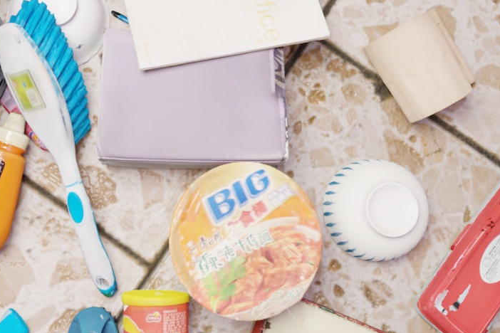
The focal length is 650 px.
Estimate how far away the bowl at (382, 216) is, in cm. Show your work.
Edge pixels: (322, 210), (429, 210)
True span ≈ 11.9 cm
Span in pixels = 429 - 322 = 107 px
Distance from the camera = focal length * true span / span in pixels = 650 * 11.9 / 107 = 72.3 cm
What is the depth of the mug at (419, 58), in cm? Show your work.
Edge pixels: (397, 26), (446, 107)
True span ≈ 11.1 cm
Span in pixels = sqrt((446 - 397)^2 + (107 - 26)^2) = 95 px
Distance from the camera = focal length * true span / span in pixels = 650 * 11.1 / 95 = 75.9 cm
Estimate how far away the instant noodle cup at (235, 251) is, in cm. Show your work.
Edge pixels: (246, 162), (247, 321)
True span ≈ 16.6 cm
Span in pixels = sqrt((247 - 246)^2 + (321 - 162)^2) = 159 px
Distance from the camera = focal length * true span / span in pixels = 650 * 16.6 / 159 = 67.9 cm
